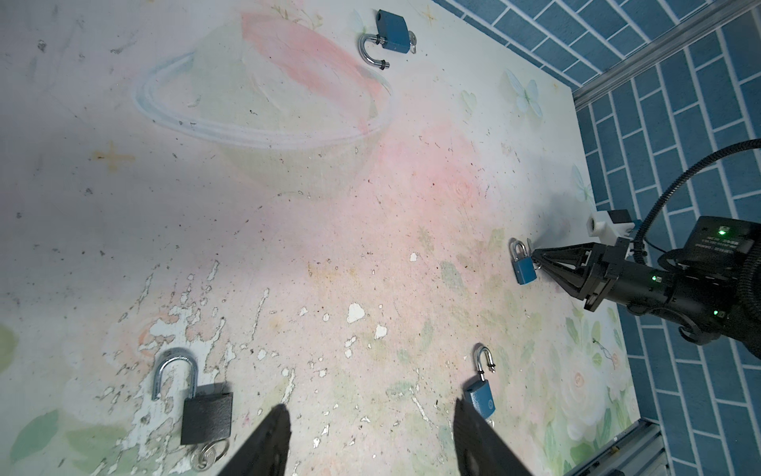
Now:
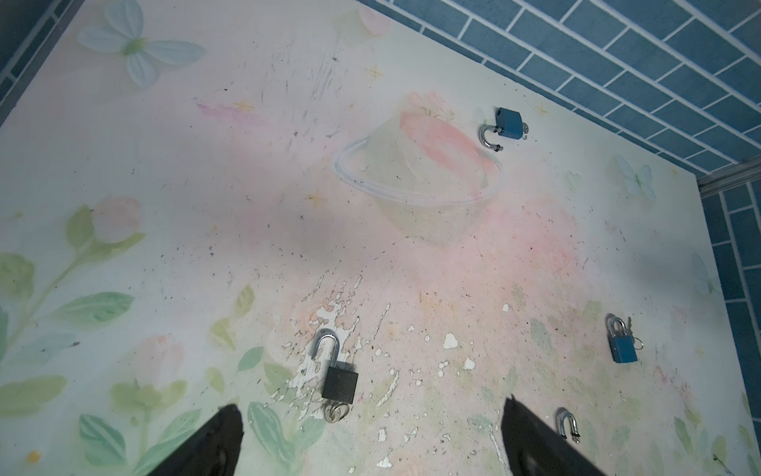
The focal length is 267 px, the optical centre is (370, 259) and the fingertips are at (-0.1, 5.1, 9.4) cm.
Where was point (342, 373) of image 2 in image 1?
[206, 403]
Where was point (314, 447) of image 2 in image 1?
out of view
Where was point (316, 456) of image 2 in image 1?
out of view
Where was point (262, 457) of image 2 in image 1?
out of view
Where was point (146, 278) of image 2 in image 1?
out of view
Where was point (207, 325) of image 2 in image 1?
out of view
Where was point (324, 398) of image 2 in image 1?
[185, 444]
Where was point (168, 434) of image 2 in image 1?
out of view
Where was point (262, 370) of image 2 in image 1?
[65, 444]
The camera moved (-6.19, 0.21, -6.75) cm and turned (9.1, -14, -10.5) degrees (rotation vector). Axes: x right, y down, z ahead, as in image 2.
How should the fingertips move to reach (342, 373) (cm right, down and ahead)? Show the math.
In image 1: (206, 403)
Lens distortion: small
Without the rotation = (206, 403) rotated by (-9.1, 14, 10.5) degrees = (250, 414)
Parallax in x = 250 - 342 = -92 px
Pixels from centre = 250 - 370 = -120 px
Depth = (focal length · move right - pixels from centre · move ahead) / parallax = (267 · (-6.19) - (-120) · (-6.75)) / (-92) = (-1652.73 - 810) / (-92) = -2462.73 / (-92) = 26.8 cm
Right of the camera ≈ -2.8 cm
Down from the camera ≈ 10.6 cm
From the fingertips = (right, down, depth) - fingertips = (-2.8, 10.6, 26.8) - (-0.1, 5.1, 9.4) = (-2.7, 5.5, 17.4) cm
Would closing now pinch that exact spot? no
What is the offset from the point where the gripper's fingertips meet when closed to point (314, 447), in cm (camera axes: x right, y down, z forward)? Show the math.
In image 1: out of view, so can't triangulate
Depth ≈ 26.1 cm
Right of the camera ≈ -5.4 cm
Down from the camera ≈ 17.0 cm
From the fingertips = (right, down, depth) - fingertips = (-5.4, 17.0, 26.1) - (-0.1, 5.1, 9.4) = (-5.3, 11.9, 16.7) cm
Would closing now pinch that exact spot? no
